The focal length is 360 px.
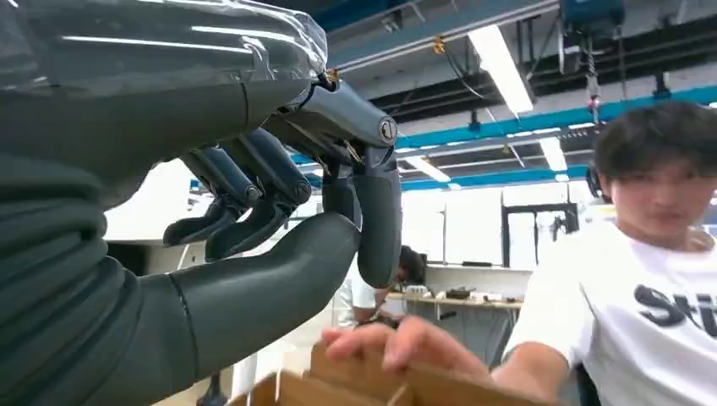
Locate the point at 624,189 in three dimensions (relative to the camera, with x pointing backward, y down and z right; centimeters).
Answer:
(-63.5, -2.7, 46.0)

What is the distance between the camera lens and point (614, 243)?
2.228 ft

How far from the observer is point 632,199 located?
0.630 m

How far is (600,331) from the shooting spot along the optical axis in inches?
24.59

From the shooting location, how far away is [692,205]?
57.8 cm

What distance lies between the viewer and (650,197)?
0.599 metres

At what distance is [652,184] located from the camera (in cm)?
59.1

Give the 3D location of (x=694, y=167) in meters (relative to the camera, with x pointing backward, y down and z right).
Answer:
(-0.551, -0.057, 0.508)

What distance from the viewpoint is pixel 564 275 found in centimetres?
67.2

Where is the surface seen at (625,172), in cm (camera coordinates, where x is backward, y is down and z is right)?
(-61.3, -5.6, 44.5)

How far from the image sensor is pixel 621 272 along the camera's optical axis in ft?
2.108

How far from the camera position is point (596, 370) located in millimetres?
643
